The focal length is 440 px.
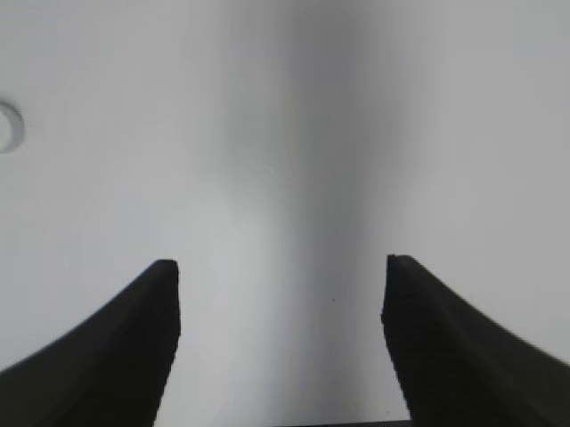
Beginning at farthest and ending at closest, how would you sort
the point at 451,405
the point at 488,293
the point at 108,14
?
the point at 488,293, the point at 108,14, the point at 451,405

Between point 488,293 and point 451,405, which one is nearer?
point 451,405

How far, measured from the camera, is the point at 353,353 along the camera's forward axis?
0.28 metres

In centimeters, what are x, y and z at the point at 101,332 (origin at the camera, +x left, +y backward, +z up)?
(3.4, -8.2, -2.5)

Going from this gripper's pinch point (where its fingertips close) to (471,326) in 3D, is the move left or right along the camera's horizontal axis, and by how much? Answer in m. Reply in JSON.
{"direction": "right", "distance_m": 0.036}

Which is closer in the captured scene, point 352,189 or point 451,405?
point 451,405

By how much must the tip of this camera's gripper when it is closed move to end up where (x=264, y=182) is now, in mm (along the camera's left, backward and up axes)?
(13, -142, 34)

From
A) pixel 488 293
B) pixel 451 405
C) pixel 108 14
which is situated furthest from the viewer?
pixel 488 293

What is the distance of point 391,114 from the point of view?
258 millimetres

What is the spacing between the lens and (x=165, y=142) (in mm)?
258

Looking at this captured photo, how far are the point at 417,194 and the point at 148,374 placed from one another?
20.6cm

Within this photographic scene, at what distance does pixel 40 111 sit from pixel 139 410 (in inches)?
8.61

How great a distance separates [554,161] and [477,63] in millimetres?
75

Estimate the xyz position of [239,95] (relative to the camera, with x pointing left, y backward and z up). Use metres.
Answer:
(0.028, -0.254, 0.059)

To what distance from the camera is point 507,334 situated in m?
0.08

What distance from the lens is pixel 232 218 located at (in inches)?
10.48

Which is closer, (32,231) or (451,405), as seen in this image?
(451,405)

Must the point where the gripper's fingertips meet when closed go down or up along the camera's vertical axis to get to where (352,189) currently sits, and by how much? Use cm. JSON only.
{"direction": "up", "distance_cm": 3.0}

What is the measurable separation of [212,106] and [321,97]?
64 mm

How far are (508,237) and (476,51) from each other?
11.4cm

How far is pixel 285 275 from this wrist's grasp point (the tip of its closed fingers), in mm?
153

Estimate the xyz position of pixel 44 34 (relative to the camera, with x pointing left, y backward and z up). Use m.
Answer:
(0.136, -0.247, 0.091)

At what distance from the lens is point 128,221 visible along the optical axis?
26.6 cm

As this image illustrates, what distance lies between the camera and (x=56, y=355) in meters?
0.07

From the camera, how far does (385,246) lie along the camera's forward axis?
27.0 cm

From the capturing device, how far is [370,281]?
274mm

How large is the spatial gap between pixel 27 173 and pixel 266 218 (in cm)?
14.3
